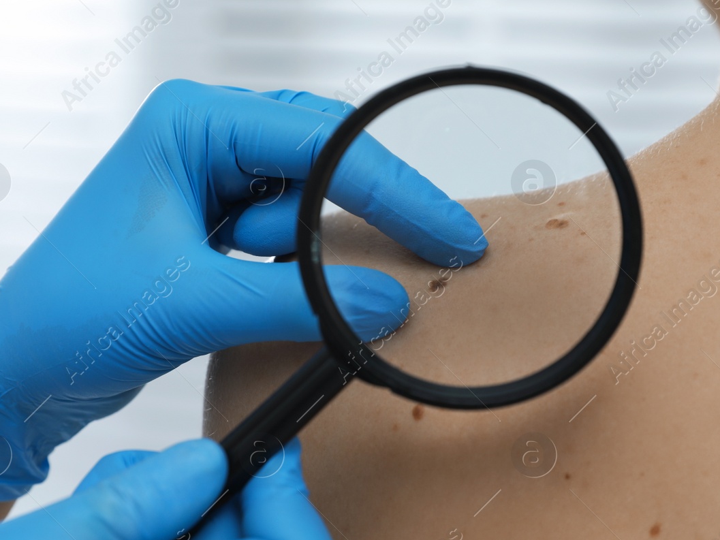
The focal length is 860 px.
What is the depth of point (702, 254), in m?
0.216
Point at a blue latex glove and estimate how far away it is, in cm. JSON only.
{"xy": [154, 280], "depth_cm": 25.7}
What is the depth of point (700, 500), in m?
0.201
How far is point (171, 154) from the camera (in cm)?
27.0
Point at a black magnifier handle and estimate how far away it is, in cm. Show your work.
Pixel: (280, 421)
Opposite edges: (201, 519), (335, 360)
Size in pixels = sqrt((335 - 201)^2 + (519 - 360)^2) = 208 px
Actual size: about 4.8 cm
Depth = focal length * actual size / size in pixels = 860 * 4.8 / 208 = 19.8 cm
